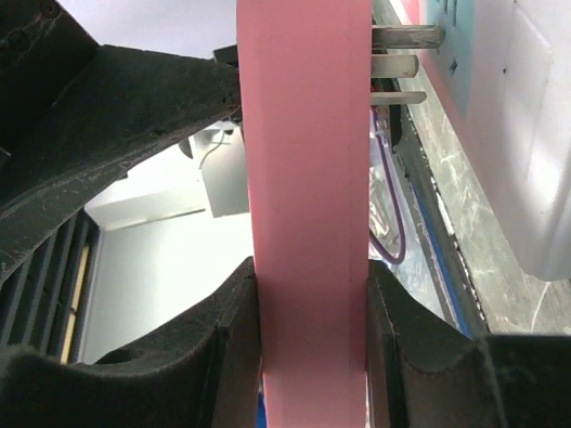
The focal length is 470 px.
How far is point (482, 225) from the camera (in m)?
0.235
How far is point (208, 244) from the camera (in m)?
3.657
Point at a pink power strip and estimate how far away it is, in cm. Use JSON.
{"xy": [302, 11], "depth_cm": 10.2}
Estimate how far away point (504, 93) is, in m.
0.089
